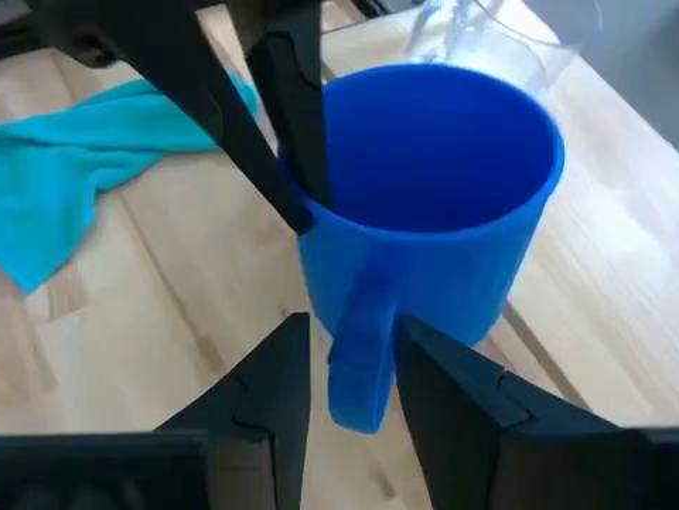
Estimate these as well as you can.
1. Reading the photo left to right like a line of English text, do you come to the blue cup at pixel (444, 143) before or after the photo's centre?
after
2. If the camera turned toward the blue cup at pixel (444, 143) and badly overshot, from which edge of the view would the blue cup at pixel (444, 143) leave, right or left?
left
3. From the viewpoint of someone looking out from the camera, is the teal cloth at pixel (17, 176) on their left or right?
left
